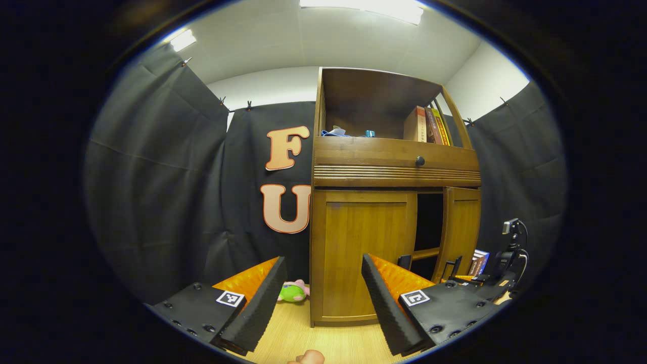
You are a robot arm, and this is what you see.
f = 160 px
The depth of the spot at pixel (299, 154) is 97.8cm.
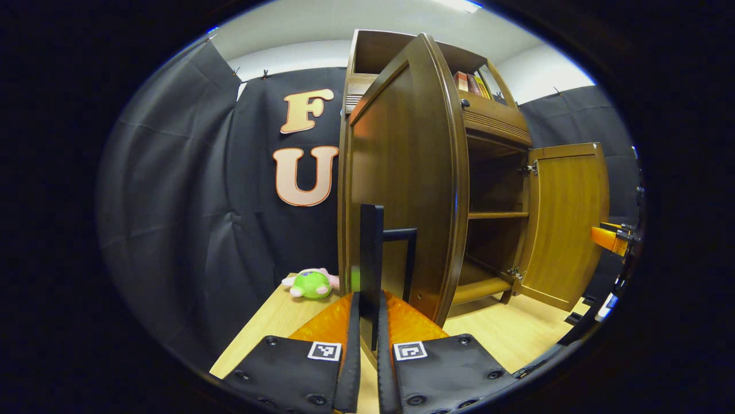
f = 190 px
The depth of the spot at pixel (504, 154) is 49.8cm.
